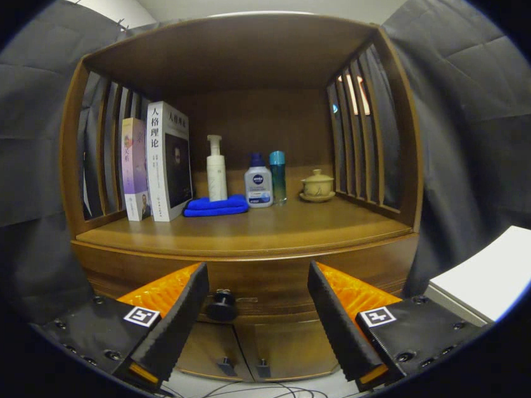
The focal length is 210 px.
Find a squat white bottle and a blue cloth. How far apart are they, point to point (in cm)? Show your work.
Squat white bottle: at (259, 174), depth ≈ 46.7 cm
Blue cloth: at (203, 208), depth ≈ 41.8 cm
Difference in the image plane ≈ 14.3 cm
Depth difference = 46.7 − 41.8 = 4.9 cm
Distance = √(difference in the image plane² + depth difference²) = √(14.3² + 4.9²) = 15.1 cm
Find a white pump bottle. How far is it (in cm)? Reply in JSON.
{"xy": [217, 173], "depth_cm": 48.2}
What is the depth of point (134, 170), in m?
0.364
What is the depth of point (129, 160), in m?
0.358
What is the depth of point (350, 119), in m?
0.426
